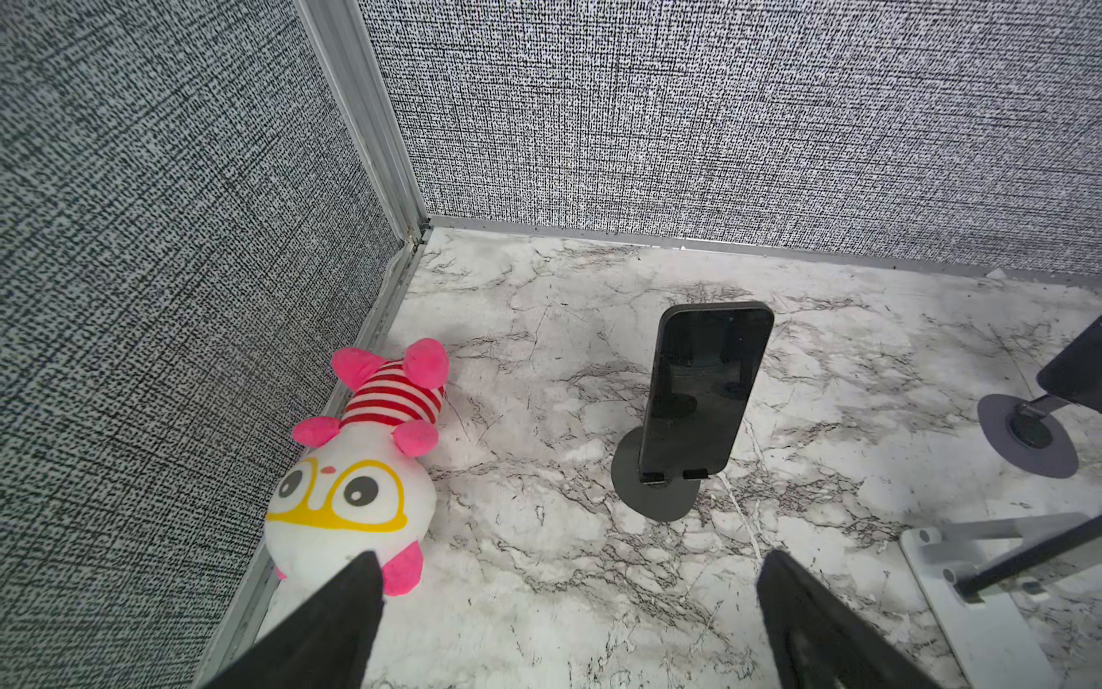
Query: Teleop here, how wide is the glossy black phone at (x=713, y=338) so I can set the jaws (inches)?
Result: 2.8
